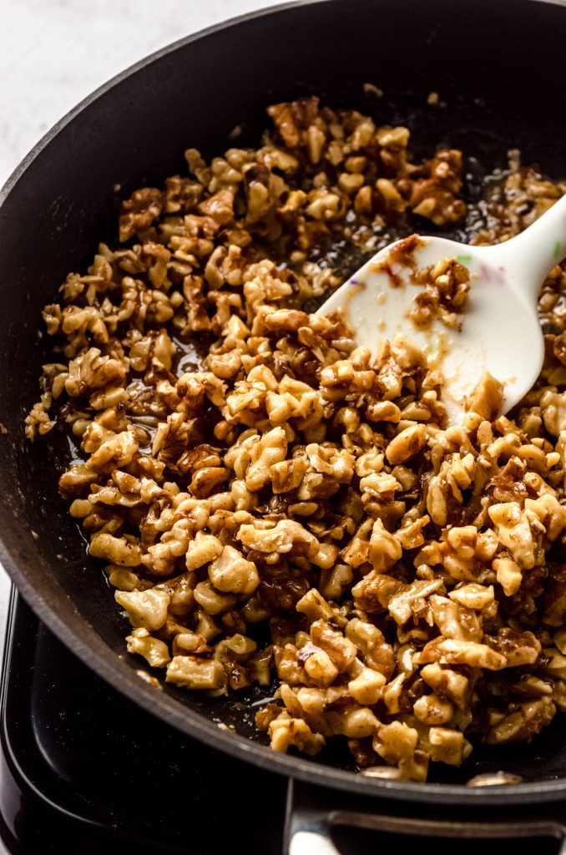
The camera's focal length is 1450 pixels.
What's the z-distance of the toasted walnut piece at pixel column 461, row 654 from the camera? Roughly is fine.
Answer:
Depth: 34 cm.
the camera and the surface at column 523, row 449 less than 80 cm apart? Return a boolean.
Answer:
true
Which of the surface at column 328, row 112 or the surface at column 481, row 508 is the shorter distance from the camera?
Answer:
I'd say the surface at column 481, row 508.
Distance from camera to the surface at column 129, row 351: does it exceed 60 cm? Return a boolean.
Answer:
false
